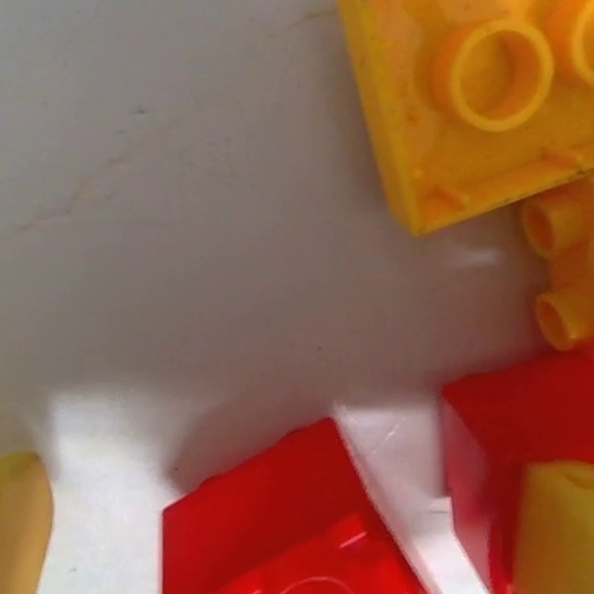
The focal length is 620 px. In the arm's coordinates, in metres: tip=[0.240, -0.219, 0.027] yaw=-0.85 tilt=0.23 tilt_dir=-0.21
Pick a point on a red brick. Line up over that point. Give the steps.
Red brick: at (292, 569)
Going straight down, the gripper lands at: (271, 483)
Offset right in the image ≈ 0.000 m
Offset up in the image ≈ -0.004 m
Image right, in the arm's axes = (cos(yaw), sin(yaw)) = (cos(-0.85), sin(-0.85)) = (0.660, -0.751)
Image up, in the arm's axes = (-sin(yaw), cos(yaw)) = (0.751, 0.660)
Move = offset right × image right + offset up × image up = 0.000 × (0.660, -0.751) + (-0.004) × (0.751, 0.660) = (-0.003, -0.003) m
Goal = tip + move = (0.240, -0.219) + (-0.003, -0.003) = (0.237, -0.222) m
Length of the move = √((-0.003)² + (-0.003)²) = 0.004 m
Lined up already (within 0.02 m)? 0.004 < 0.02, so yes
